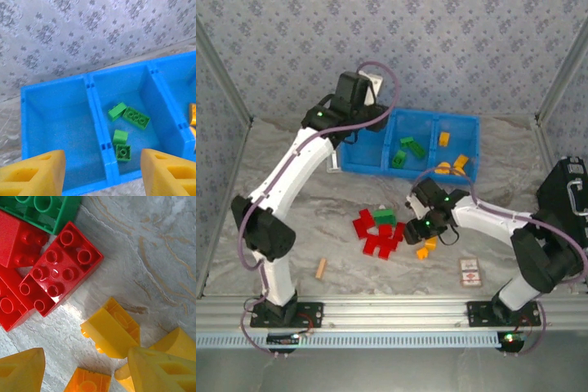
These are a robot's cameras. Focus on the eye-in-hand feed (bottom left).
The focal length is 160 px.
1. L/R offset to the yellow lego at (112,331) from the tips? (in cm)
From here, 1.4 centimetres to the right.
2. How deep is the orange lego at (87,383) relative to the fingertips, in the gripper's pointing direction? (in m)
Roughly 0.014 metres.
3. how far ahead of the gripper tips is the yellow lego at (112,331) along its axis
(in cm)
About 0.6 centimetres.
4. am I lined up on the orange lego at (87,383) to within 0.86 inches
No.
